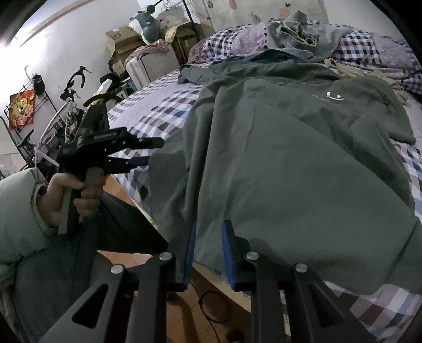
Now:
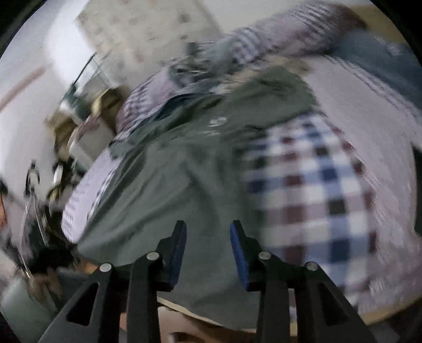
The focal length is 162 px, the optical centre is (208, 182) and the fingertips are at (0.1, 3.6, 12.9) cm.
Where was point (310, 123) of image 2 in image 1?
[411, 153]
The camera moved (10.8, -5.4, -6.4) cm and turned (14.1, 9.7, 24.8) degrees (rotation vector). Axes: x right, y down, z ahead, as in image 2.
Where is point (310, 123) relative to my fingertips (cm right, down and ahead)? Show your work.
Match in image 1: (411, 153)
Lens distortion: too large to triangulate
Depth by eye ≈ 23.9 cm
Right of the camera ≈ 18.6 cm
Down from the camera ≈ -10.9 cm
From the fingertips = (right, down, depth) - fingertips = (18.6, -10.9, 23.9) - (0.1, 3.6, 12.9) = (18.5, -14.5, 11.0) cm
Is that point where the fingertips would close? no
